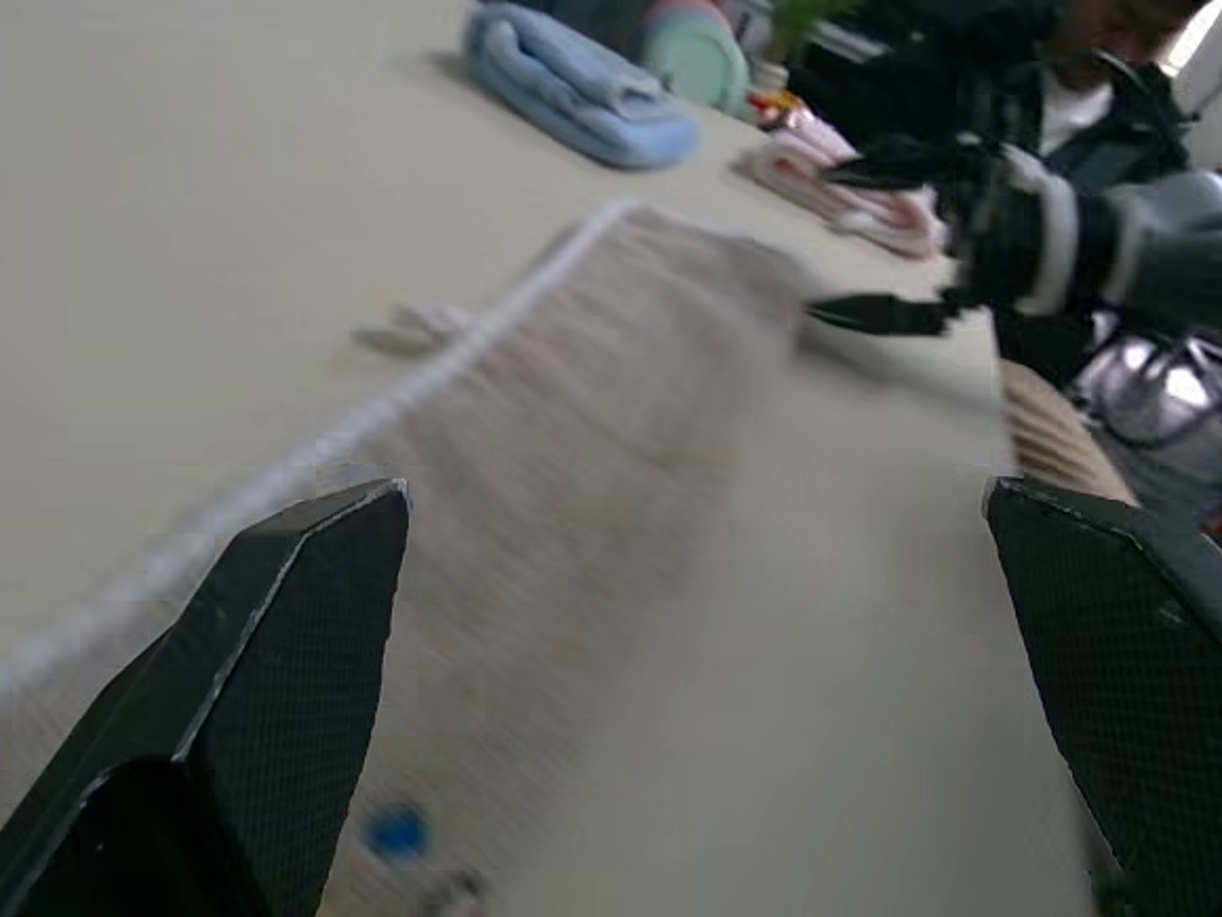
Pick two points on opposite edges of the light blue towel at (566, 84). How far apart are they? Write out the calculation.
Actual span: about 18.1 cm
Edges: (468, 27), (687, 155)
Span in pixels = sqrt((687 - 468)^2 + (155 - 27)^2) = 254 px
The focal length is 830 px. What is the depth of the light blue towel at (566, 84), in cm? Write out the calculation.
Distance from the camera = focal length * actual span / span in pixels = 830 * 18.1 / 254 = 59.1 cm
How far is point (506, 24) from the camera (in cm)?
57.4
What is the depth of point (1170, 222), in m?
0.381
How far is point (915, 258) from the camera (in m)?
0.647
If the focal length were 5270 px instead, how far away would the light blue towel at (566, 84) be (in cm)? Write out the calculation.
Distance from the camera = focal length * actual span / span in pixels = 5270 * 18.1 / 254 = 375.5 cm
